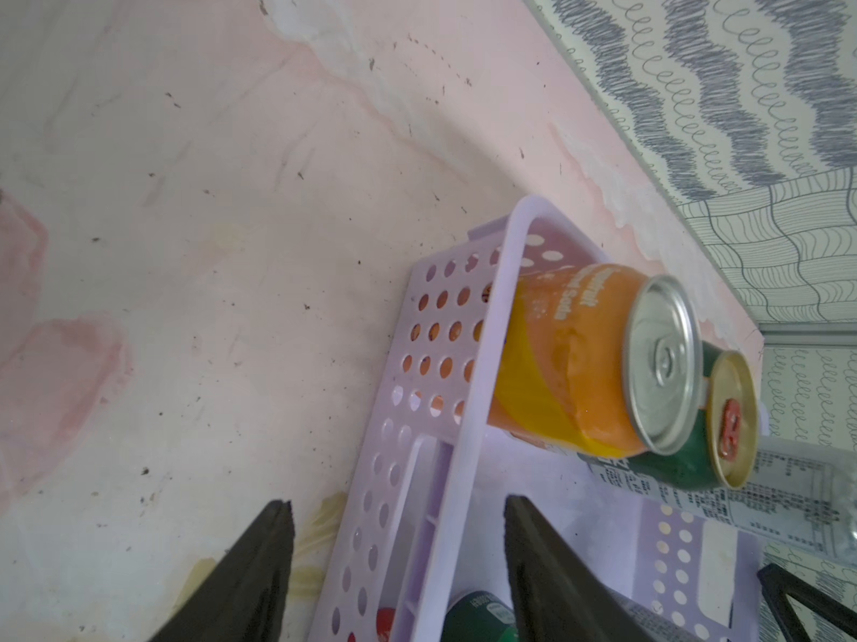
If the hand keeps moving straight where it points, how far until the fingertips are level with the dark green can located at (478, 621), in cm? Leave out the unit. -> 4.2
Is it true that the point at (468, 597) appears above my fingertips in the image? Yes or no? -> No.
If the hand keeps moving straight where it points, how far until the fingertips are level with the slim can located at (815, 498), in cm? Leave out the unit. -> 6.8
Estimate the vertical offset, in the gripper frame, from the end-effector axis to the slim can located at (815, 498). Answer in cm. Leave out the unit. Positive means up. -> -8.1
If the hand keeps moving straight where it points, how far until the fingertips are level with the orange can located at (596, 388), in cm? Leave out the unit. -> 2.7
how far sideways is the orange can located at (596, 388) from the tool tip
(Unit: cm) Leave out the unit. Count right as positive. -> 6.0
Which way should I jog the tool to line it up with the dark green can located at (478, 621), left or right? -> right
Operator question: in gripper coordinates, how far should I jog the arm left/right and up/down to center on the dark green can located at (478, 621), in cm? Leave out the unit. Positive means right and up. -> 4.3, -13.9
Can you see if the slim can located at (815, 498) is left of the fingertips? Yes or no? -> No.
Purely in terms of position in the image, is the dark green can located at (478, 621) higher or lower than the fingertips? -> Lower.
